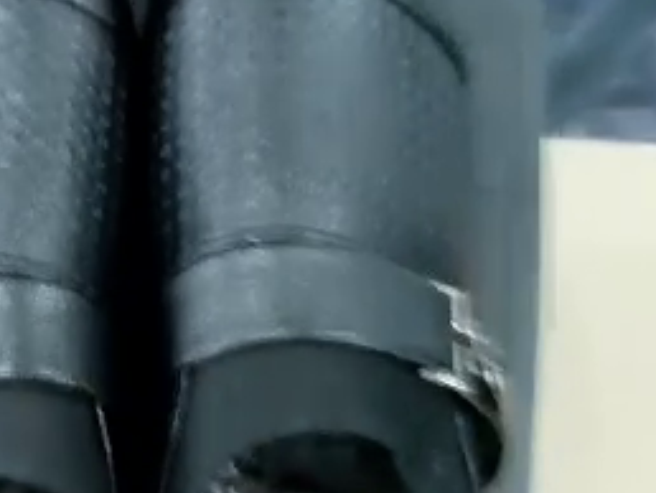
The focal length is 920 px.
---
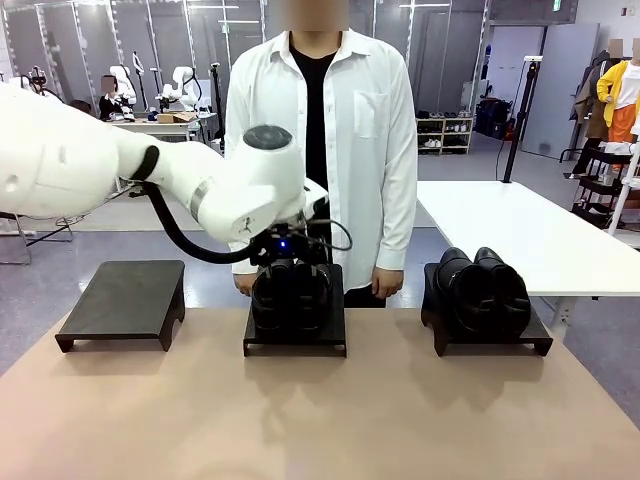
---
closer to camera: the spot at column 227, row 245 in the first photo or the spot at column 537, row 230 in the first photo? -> The spot at column 227, row 245 in the first photo.
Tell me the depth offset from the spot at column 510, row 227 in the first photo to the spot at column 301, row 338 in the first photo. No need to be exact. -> -97 mm.
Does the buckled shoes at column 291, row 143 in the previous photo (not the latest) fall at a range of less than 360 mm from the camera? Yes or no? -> Yes.
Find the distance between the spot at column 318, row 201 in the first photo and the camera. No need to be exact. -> 178 mm.
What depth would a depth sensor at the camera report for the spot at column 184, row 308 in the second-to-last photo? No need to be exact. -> 168 mm.
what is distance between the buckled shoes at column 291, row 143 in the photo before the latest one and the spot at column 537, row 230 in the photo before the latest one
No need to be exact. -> 107 mm.
